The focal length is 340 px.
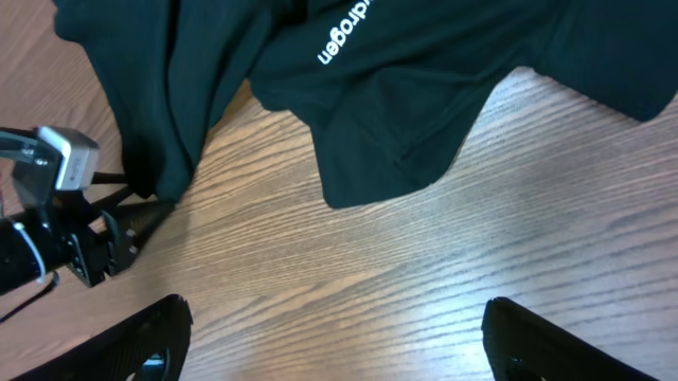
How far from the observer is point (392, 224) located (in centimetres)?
28.0

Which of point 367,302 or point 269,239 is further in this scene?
point 269,239

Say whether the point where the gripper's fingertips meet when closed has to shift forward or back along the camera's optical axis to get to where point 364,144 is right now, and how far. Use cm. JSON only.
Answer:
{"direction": "forward", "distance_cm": 15.6}

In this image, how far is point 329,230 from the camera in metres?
0.30

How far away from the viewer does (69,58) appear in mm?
399

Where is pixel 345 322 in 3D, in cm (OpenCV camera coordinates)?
(0.9, 12.4, 32.0)

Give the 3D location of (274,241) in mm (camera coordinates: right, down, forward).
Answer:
(-59, 51, 333)

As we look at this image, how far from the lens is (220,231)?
1.181 feet

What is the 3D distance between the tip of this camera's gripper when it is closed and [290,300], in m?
0.26

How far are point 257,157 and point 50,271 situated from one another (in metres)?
0.20

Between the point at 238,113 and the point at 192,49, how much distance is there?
0.212ft

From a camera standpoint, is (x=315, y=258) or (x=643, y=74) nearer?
(x=643, y=74)

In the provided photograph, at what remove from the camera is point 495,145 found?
0.23 metres

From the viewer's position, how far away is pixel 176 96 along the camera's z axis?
0.31 metres

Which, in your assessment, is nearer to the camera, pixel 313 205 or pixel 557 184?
pixel 557 184

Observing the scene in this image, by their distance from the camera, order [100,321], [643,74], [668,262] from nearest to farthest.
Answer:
[643,74] → [668,262] → [100,321]

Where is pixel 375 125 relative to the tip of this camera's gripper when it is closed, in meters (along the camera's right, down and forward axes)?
(0.028, -0.080, 0.149)

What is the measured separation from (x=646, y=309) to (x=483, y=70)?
0.612 ft

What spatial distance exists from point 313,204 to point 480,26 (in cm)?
18.5

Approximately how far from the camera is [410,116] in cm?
23.5

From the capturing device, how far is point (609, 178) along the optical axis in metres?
0.21

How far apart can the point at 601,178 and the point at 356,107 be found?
16.3 centimetres

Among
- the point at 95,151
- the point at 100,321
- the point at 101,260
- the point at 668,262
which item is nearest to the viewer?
the point at 668,262

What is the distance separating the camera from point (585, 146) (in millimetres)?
214

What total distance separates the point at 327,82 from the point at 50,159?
217 mm

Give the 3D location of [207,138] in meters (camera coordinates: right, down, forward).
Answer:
(-0.127, -0.050, 0.338)

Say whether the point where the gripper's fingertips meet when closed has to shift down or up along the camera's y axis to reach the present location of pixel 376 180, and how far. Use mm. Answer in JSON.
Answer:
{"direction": "up", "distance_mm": 41}
